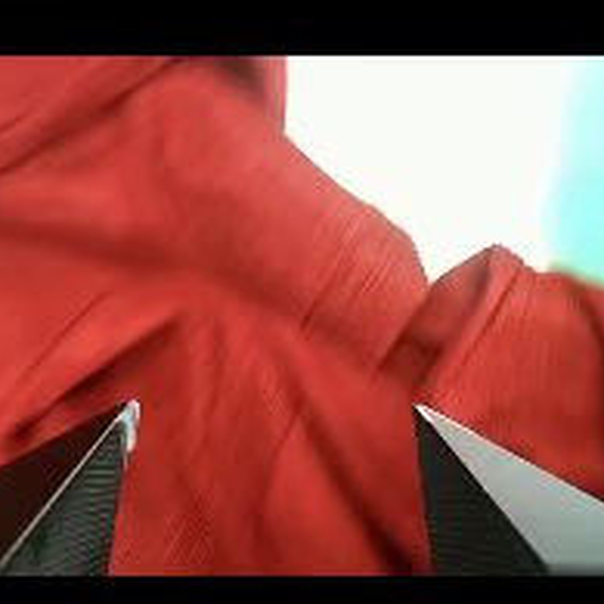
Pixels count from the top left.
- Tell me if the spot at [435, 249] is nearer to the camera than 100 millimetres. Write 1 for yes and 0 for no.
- 0
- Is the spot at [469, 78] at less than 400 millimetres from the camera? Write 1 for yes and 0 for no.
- 1
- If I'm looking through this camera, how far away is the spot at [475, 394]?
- Roughly 261 millimetres.
